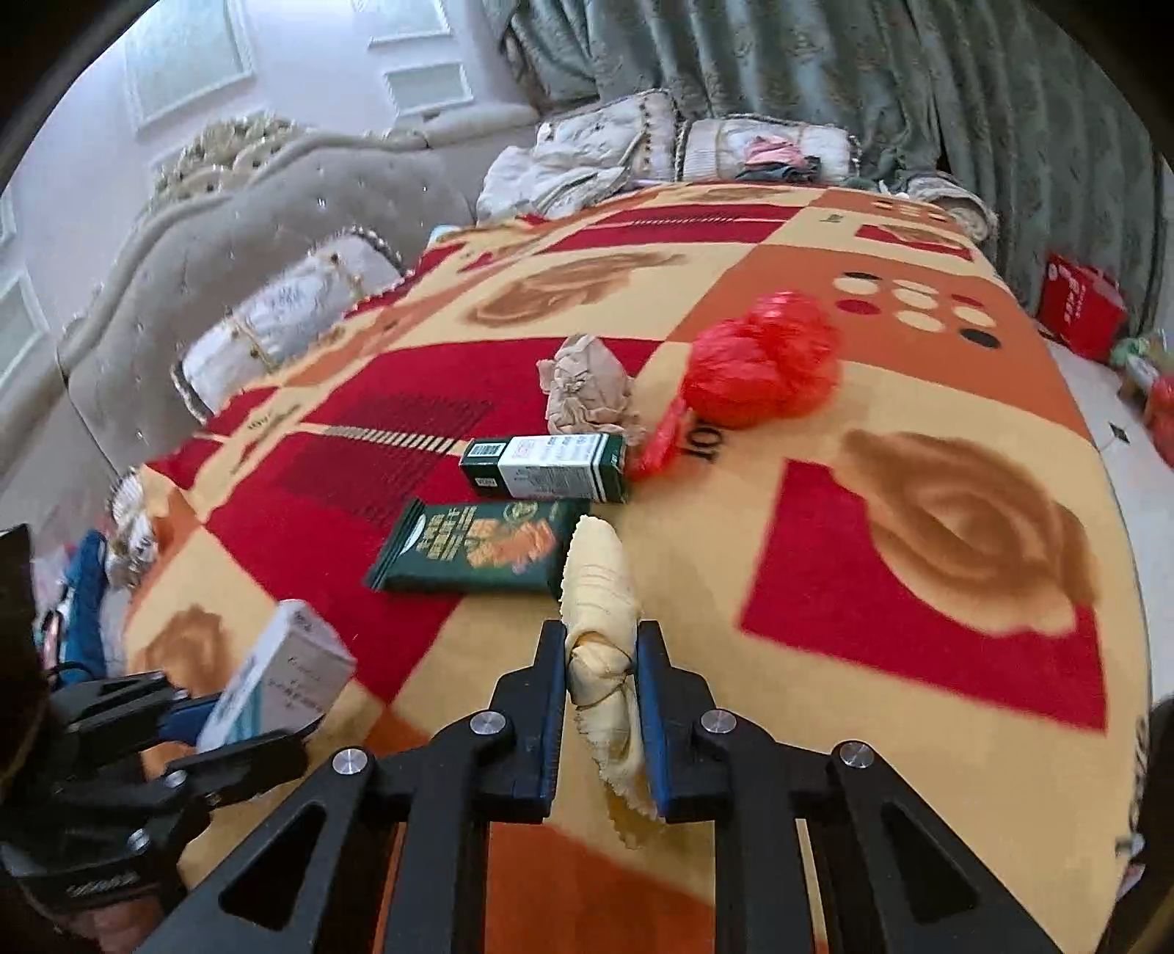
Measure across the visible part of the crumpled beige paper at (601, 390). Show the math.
Real span ≈ 4.3 cm
Edge pixels: (547, 399), (634, 385)
Apparent span = √((634 - 547)² + (399 - 385)²) = 88 px
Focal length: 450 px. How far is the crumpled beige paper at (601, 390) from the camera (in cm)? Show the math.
Depth = focal length × real span / apparent span = 450 × 4.3 / 88 = 22.0 cm
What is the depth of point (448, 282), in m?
0.67
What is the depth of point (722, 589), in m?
0.15
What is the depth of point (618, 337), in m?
0.30
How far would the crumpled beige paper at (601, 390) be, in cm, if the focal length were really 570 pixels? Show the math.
Depth = focal length × real span / apparent span = 570 × 4.3 / 88 = 27.9 cm
